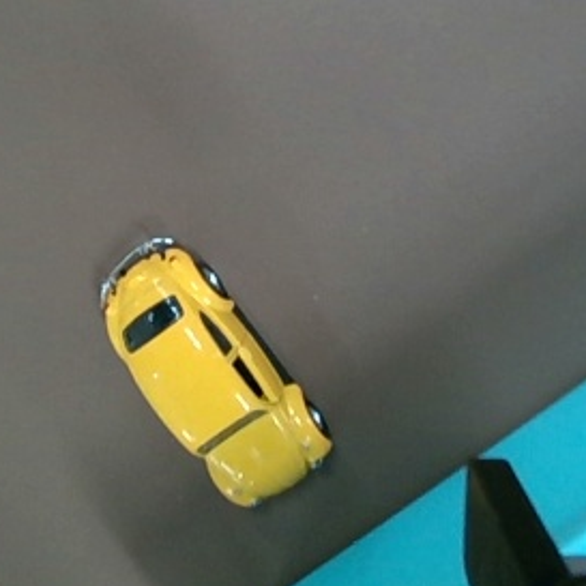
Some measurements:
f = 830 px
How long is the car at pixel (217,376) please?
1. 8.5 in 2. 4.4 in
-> 2. 4.4 in
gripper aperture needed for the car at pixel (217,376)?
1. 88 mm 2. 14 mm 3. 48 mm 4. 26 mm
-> 3. 48 mm
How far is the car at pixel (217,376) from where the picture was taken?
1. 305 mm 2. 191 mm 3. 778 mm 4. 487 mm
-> 1. 305 mm
